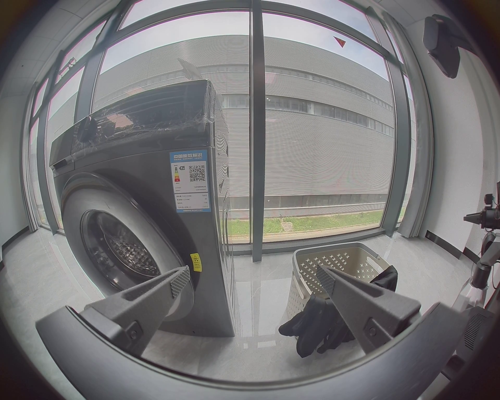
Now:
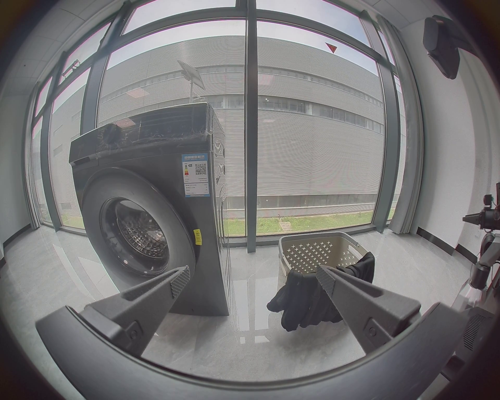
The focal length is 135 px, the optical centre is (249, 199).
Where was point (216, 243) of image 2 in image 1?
[220, 269]
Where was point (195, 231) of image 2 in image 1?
[193, 256]
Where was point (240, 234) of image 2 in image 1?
[244, 238]
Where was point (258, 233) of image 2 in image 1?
[263, 238]
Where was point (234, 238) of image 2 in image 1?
[239, 246]
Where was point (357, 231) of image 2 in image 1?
[367, 235]
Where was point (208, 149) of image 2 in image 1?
[207, 144]
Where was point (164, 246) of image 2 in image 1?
[157, 265]
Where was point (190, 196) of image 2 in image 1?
[183, 211]
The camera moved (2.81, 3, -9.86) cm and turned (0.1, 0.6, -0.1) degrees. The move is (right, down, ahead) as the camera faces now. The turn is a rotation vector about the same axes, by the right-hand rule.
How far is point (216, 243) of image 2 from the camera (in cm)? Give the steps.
Match in image 1: (220, 269)
Lens distortion: too large to triangulate
Depth by eye ≈ 38.3 cm
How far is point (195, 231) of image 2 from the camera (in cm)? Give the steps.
Match in image 1: (193, 256)
Lens distortion: too large to triangulate
Depth by eye ≈ 36.2 cm
